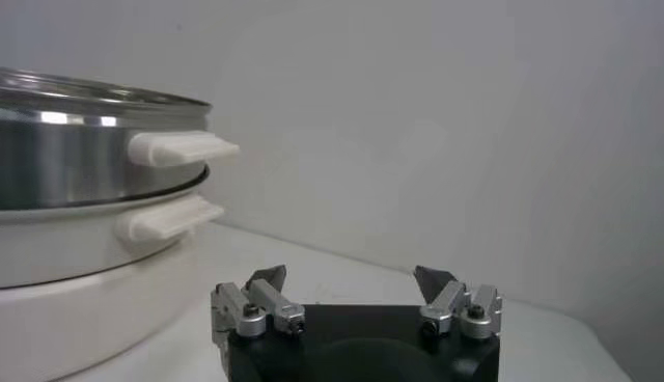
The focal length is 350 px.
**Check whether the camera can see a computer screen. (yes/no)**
no

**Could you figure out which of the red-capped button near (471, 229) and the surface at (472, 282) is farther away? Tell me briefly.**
I'd need a view that shows the red-capped button, and this one doesn't.

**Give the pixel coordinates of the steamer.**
(72, 140)

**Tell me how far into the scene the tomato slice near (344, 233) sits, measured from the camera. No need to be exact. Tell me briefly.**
This photo doesn't show any tomato slice.

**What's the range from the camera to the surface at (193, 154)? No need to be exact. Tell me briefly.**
It's roughly 0.26 m from the lens.

